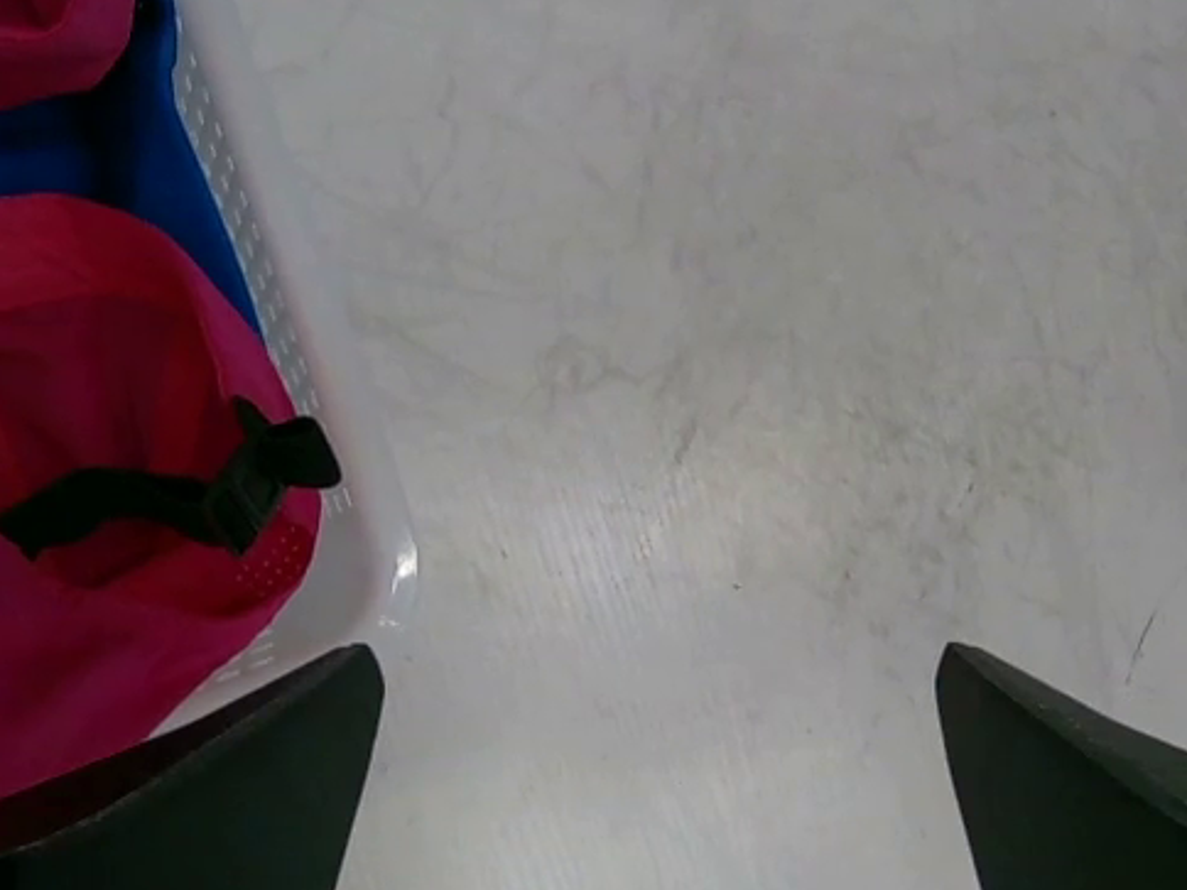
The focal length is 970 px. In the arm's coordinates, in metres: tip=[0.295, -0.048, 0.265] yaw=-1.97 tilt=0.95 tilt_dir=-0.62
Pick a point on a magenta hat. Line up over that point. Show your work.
Magenta hat: pixel (47, 395)
Going straight down, the gripper lands at: (479, 616)
Offset right in the picture ≈ -0.137 m
Offset up in the picture ≈ 0.070 m
Picture right, in the arm's axes = (cos(yaw), sin(yaw)) = (cos(-1.97), sin(-1.97)) = (-0.389, -0.921)
Picture up, in the arm's axes = (-sin(yaw), cos(yaw)) = (0.921, -0.389)
Move = offset right * picture right + offset up * picture up = -0.137 * (-0.389, -0.921) + 0.070 * (0.921, -0.389) = (0.118, 0.099) m
Target = tip + move = (0.295, -0.048) + (0.118, 0.099) = (0.413, 0.051) m
Distance to move = sqrt(0.118^2 + 0.099^2) = 0.154 m
Already lined up (within 0.02 m)? 0.154 >= 0.02, so no
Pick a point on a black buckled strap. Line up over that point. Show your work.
Black buckled strap: pixel (165, 501)
Going straight down, the gripper lands at: (479, 616)
Offset right in the picture ≈ -0.089 m
Offset up in the picture ≈ 0.033 m
Picture right, in the arm's axes = (cos(yaw), sin(yaw)) = (cos(-1.97), sin(-1.97)) = (-0.389, -0.921)
Picture up, in the arm's axes = (-sin(yaw), cos(yaw)) = (0.921, -0.389)
Move = offset right * picture right + offset up * picture up = -0.089 * (-0.389, -0.921) + 0.033 * (0.921, -0.389) = (0.065, 0.069) m
Target = tip + move = (0.295, -0.048) + (0.065, 0.069) = (0.360, 0.021) m
Distance to move = sqrt(0.065^2 + 0.069^2) = 0.095 m
Already lined up (within 0.02 m)? 0.095 >= 0.02, so no
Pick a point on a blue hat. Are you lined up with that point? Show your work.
Blue hat: pixel (182, 175)
Going straight down, the gripper lands at: (479, 616)
Offset right in the picture ≈ -0.096 m
Offset up in the picture ≈ 0.131 m
Picture right, in the arm's axes = (cos(yaw), sin(yaw)) = (cos(-1.97), sin(-1.97)) = (-0.389, -0.921)
Picture up, in the arm's axes = (-sin(yaw), cos(yaw)) = (0.921, -0.389)
Move = offset right * picture right + offset up * picture up = -0.096 * (-0.389, -0.921) + 0.131 * (0.921, -0.389) = (0.158, 0.037) m
Target = tip + move = (0.295, -0.048) + (0.158, 0.037) = (0.453, -0.011) m
Distance to move = sqrt(0.158^2 + 0.037^2) = 0.162 m
Lined up (within 0.02 m)? 0.162 >= 0.02, so no
